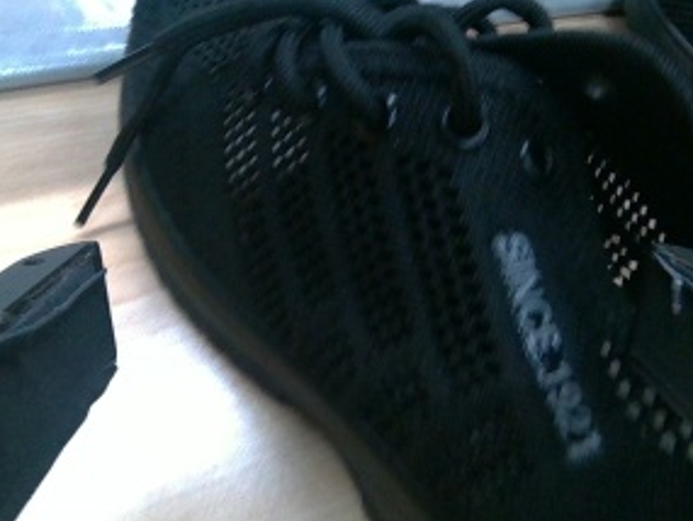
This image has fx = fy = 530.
Operator: how much further is point <502, 59> than point <633, 356> from the cam
Use a full sentence.
Robot: The depth gap between point <633, 356> and the farther point <502, 59> is 0.026 meters.
Operator: how much further is point <79, 144> than point <176, 203> from the cam
Use a full sentence.
Robot: The depth gap between point <176, 203> and the farther point <79, 144> is 0.044 meters.
Operator: how much further is point <64, 217> than point <203, 147> from the cam
Use a full sentence.
Robot: The depth gap between point <203, 147> and the farther point <64, 217> is 0.033 meters.
